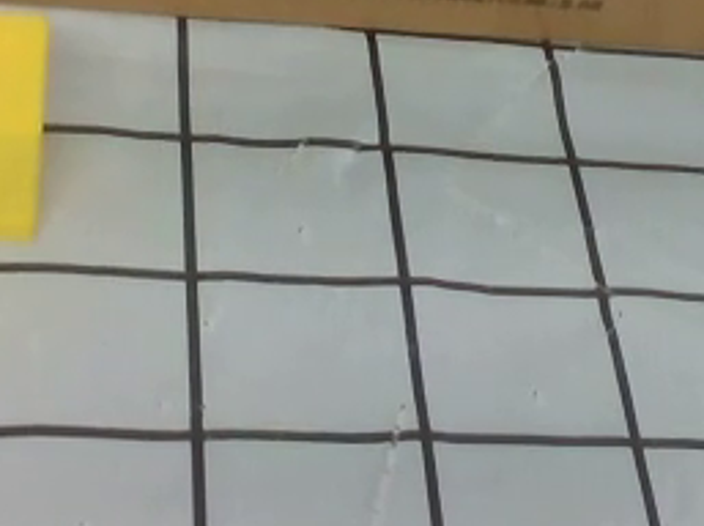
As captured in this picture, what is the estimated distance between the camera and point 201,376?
14.12 inches

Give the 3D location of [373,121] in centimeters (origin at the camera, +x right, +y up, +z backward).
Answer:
(0.5, 3.5, -41.3)

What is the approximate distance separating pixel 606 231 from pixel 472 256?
0.122 ft

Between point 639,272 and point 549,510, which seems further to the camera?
point 639,272

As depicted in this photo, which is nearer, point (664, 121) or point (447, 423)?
point (447, 423)

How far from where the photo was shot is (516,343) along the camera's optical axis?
381 mm

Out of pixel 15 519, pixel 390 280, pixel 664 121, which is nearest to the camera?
pixel 15 519

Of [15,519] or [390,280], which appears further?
[390,280]

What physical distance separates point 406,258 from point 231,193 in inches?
1.73

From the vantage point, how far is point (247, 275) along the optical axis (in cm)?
37.7

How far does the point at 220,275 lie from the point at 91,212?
0.107ft

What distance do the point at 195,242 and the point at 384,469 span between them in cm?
6.9

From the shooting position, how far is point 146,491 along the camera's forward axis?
1.115 feet

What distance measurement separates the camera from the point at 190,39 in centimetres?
41.7

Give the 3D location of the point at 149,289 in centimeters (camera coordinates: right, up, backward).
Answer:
(-4.5, -0.6, -37.0)

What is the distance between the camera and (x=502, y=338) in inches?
15.01

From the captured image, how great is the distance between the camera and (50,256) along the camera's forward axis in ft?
1.21

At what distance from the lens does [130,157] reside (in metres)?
0.39

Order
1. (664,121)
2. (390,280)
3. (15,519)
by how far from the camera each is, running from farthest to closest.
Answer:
(664,121) → (390,280) → (15,519)

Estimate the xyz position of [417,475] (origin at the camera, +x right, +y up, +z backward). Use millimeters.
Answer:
(14, -45, -355)

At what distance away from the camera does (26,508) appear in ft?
1.09

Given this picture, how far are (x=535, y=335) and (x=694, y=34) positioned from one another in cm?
11.2

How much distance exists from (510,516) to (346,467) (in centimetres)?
3.6
